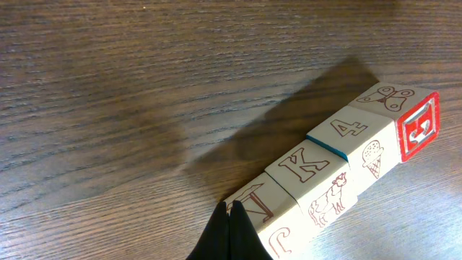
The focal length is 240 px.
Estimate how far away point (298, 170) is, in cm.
11.6
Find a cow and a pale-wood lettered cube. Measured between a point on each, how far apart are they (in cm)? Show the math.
Cow: pixel (328, 201), depth: about 11.0 cm
Pale-wood lettered cube: pixel (408, 104), depth: about 11.5 cm
Offset across the image: about 6.3 cm
Depth offset = 11.5 - 11.0 = 0.5 cm
Distance = sqrt(offset across the image^2 + depth offset^2) = sqrt(6.3^2 + 0.5^2) = 6.3 cm
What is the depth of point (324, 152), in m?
0.119
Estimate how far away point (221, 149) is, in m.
0.115
